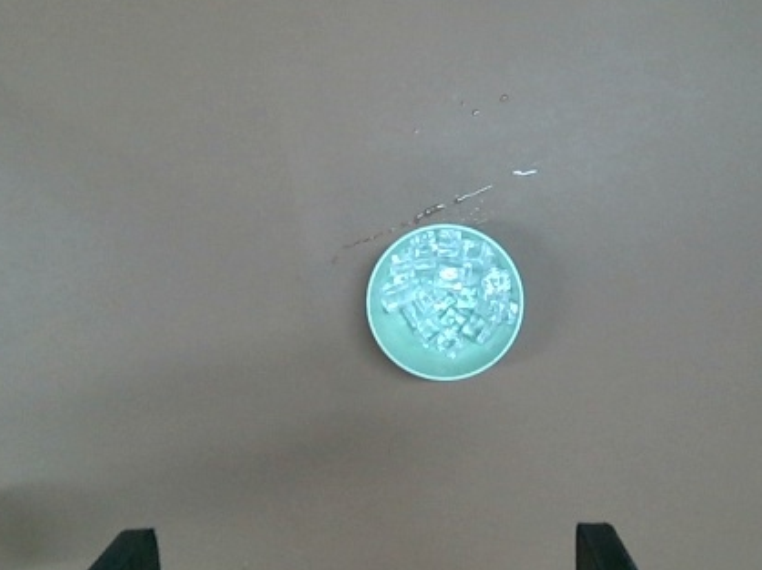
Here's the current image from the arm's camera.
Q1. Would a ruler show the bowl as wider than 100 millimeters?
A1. yes

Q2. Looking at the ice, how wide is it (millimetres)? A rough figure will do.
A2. Maybe 113 millimeters.

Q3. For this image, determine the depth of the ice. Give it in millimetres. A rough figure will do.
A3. Approximately 624 millimeters.

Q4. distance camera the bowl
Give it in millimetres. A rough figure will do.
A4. 619 millimeters.

